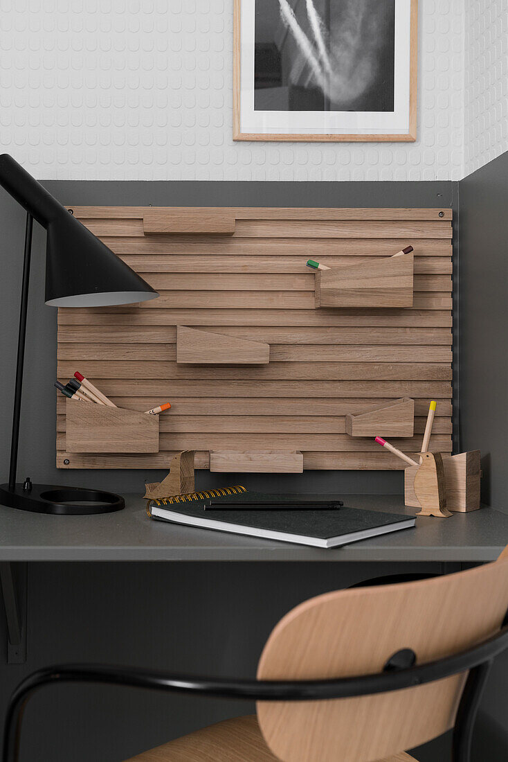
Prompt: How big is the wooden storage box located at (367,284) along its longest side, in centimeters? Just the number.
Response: 15.6

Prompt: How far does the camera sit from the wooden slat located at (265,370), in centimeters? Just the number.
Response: 162.2

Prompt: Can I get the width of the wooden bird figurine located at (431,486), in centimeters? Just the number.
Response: 4.5

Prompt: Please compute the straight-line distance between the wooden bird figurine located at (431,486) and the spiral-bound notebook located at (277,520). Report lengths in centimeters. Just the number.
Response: 25.3

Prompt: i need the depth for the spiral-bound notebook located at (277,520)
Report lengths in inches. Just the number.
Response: 52.7

